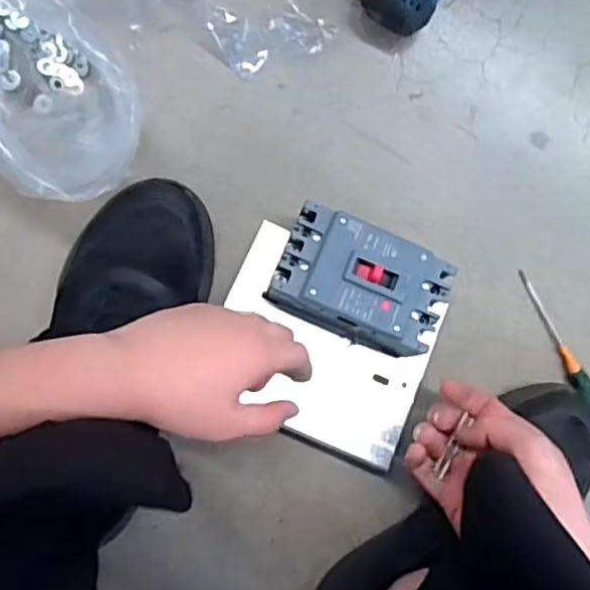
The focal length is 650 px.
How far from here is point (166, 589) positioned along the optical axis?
1.898ft

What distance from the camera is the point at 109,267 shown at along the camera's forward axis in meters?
0.50

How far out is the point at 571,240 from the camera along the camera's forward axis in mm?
560

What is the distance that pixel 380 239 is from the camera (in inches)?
19.55

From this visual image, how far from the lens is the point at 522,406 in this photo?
549mm

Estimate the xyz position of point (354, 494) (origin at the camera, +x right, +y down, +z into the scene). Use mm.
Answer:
(53, 170, 576)

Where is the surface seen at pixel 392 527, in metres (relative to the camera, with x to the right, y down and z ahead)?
(0.084, 0.194, 0.566)

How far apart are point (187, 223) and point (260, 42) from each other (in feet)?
0.55

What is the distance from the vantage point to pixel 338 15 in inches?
21.10

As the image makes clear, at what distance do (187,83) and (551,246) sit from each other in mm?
342

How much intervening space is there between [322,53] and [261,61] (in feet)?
0.17

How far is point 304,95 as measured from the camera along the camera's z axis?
0.55 metres

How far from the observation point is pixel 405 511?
566mm

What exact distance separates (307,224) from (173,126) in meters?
0.15

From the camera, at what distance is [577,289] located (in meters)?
0.56

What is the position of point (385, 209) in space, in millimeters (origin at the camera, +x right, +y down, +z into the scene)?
(79, -75, 557)

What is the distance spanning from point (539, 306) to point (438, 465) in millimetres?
178

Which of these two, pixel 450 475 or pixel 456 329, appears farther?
pixel 456 329

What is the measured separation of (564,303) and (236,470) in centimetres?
32.0
